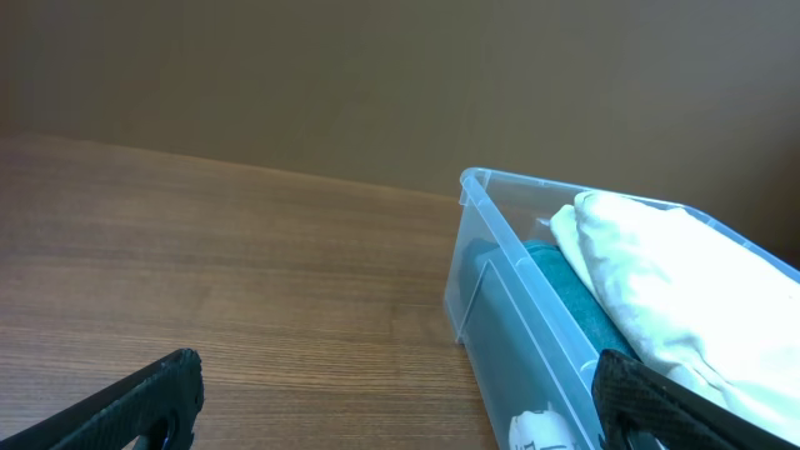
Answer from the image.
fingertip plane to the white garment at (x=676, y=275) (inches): 5.6
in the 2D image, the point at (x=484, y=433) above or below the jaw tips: below
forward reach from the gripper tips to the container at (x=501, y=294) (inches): 6.6
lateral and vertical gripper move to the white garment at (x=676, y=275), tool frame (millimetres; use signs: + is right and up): [173, -66]
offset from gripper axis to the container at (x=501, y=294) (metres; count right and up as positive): [0.072, -0.099]
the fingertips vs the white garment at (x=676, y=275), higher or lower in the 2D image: lower
